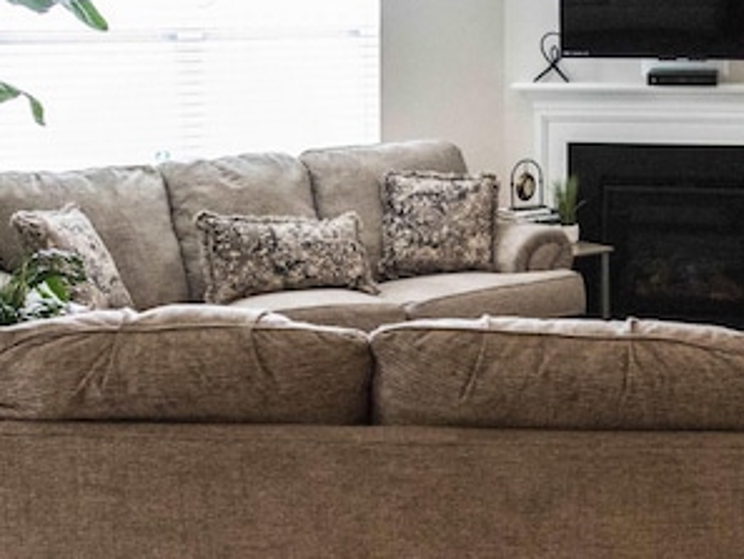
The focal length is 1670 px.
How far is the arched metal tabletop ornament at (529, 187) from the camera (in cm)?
746.1
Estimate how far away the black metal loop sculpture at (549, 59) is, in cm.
741.8
